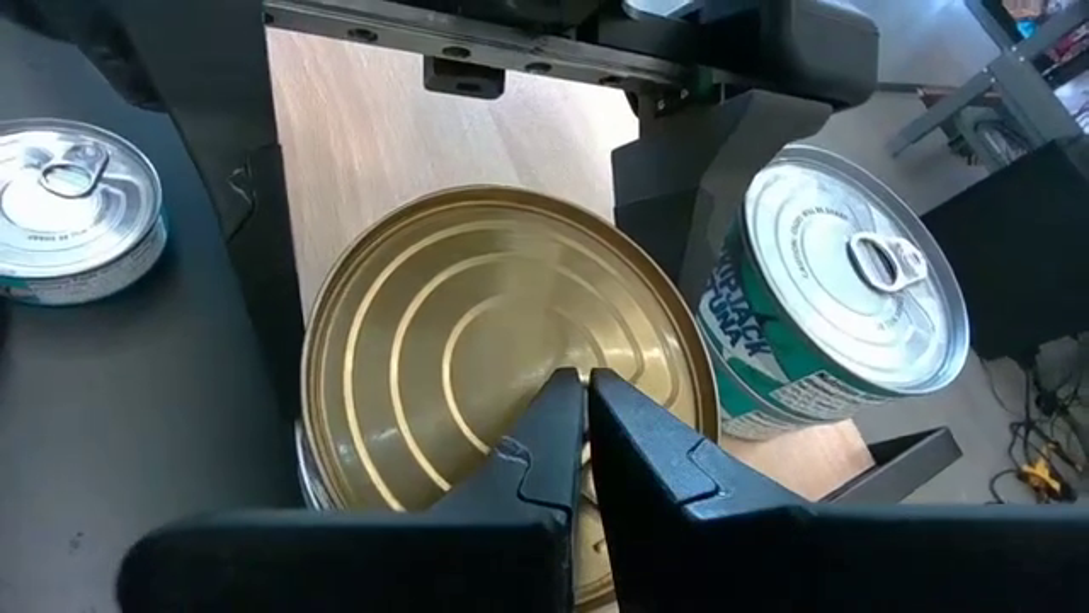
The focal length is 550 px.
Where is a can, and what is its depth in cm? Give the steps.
Location: (80, 193)
Edges: (83, 123), (83, 302)
Span in the image = 302 - 123 = 179 px
Real span ~ 8.7 cm
Depth = focal length * real span / span in the image = 550 * 8.7 / 179 = 26.7 cm
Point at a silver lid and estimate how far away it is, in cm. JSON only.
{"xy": [853, 264], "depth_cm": 16.0}
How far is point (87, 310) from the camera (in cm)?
25.7
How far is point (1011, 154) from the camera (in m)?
2.32
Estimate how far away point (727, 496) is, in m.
0.06
